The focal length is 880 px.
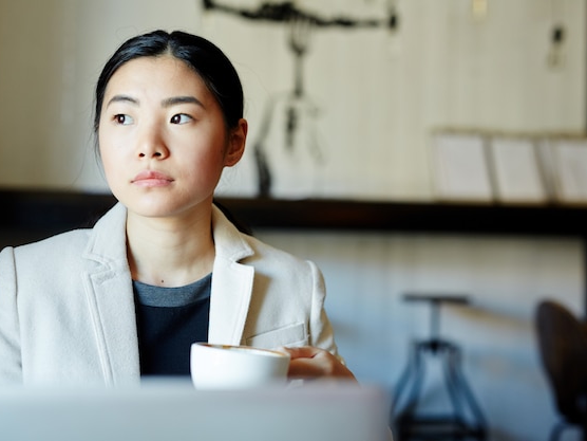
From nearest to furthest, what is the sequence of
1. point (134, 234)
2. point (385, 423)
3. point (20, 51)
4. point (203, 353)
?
point (385, 423) → point (203, 353) → point (134, 234) → point (20, 51)

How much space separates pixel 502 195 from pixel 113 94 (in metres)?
3.20

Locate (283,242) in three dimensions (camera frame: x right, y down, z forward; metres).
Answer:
(-0.04, 0.10, 3.95)

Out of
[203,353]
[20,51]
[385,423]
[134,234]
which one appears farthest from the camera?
[20,51]

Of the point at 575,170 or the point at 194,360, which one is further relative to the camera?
the point at 575,170

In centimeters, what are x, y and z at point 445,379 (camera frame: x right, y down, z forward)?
(71, 74, 411)

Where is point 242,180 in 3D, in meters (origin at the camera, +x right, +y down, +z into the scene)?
(-0.22, -0.17, 3.77)

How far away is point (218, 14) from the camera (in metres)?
3.92

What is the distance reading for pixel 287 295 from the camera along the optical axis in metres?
1.05

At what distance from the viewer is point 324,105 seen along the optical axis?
4.00 m

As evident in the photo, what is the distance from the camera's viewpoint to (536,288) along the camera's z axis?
423cm

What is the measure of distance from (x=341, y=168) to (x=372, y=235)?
337 millimetres

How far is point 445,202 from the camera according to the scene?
368 cm

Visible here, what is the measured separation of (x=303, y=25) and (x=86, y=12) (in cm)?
96

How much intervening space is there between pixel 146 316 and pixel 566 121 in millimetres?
3571

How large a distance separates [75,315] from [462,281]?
3.35m

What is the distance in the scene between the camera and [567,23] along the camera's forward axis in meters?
4.24

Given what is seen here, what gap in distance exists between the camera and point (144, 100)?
920 millimetres

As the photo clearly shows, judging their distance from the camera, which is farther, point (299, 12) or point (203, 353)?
point (299, 12)

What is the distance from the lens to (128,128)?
3.02 feet

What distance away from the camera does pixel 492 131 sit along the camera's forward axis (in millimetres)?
4107

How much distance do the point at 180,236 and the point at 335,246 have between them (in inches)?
119
